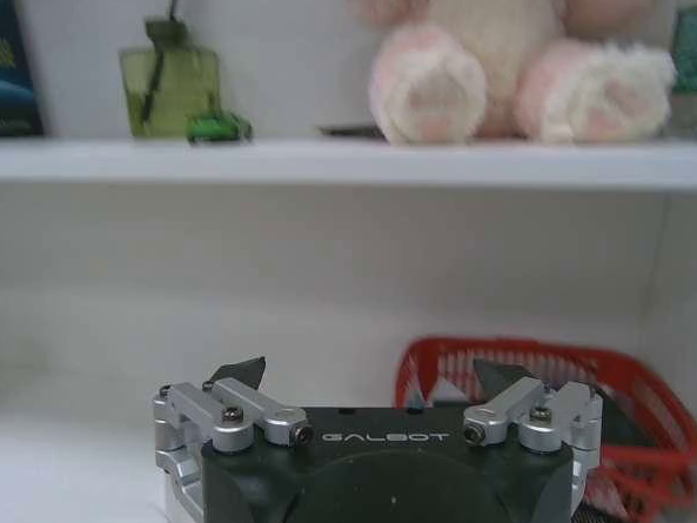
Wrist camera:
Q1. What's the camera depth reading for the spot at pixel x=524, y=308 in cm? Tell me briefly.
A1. I'd estimate 47cm.

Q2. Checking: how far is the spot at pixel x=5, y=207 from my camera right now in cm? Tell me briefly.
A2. That's 56cm.

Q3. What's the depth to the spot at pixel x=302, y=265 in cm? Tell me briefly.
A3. 50cm from the camera.

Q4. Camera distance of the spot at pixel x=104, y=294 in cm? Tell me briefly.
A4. Looks like 57cm.

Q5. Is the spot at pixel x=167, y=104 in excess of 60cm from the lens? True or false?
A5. False.

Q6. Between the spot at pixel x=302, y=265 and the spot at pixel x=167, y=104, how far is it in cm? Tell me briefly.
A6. About 21cm.

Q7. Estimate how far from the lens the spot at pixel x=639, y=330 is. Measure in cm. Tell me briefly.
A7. The camera is 46cm from the spot at pixel x=639, y=330.

